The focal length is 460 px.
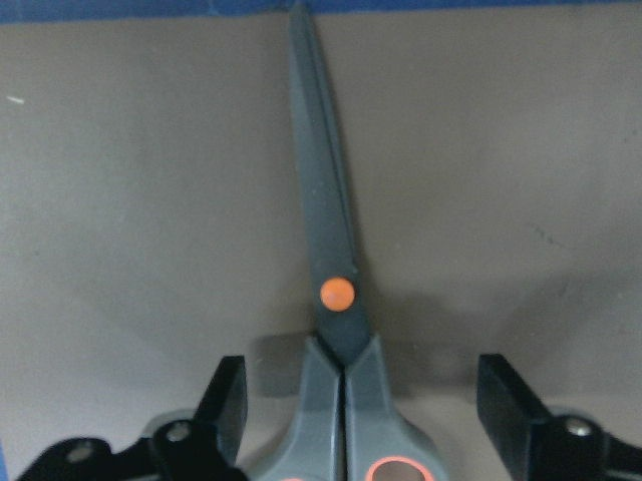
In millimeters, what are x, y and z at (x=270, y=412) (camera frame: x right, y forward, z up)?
(-19, 160, -60)

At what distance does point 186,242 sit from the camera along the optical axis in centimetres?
15.1

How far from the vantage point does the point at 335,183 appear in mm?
141

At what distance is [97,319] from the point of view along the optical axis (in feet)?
0.519

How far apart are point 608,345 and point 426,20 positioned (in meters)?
0.116

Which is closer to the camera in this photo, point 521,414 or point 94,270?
point 521,414

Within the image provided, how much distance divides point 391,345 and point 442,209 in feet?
0.155

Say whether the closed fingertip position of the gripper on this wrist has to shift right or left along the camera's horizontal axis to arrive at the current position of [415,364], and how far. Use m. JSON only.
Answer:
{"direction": "right", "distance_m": 0.018}

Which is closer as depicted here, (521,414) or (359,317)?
(521,414)

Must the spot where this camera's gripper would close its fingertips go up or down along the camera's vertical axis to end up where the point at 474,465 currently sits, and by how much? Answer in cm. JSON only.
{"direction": "down", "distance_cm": 1.9}

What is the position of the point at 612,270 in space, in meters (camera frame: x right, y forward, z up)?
(0.089, 0.144, -0.010)

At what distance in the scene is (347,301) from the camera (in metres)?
0.144

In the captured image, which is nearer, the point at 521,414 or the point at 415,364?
the point at 521,414

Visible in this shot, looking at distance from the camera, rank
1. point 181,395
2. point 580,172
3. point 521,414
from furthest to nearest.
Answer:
point 181,395, point 580,172, point 521,414

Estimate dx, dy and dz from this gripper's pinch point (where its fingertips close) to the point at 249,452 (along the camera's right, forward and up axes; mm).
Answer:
(-39, 3, -17)

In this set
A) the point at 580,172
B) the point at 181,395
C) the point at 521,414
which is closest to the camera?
the point at 521,414

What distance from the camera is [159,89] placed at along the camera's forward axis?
5.63 inches

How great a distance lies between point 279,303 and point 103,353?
0.065 metres

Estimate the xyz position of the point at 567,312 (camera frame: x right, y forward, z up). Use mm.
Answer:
(77, 147, -23)

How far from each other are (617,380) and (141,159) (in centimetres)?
16.9

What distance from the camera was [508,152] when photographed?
0.139 m

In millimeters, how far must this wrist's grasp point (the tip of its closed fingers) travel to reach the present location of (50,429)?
112

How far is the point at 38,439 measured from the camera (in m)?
0.169

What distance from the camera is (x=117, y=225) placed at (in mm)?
152

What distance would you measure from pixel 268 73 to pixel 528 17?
77 millimetres

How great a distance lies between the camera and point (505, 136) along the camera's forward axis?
13.9cm

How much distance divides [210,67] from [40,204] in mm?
72
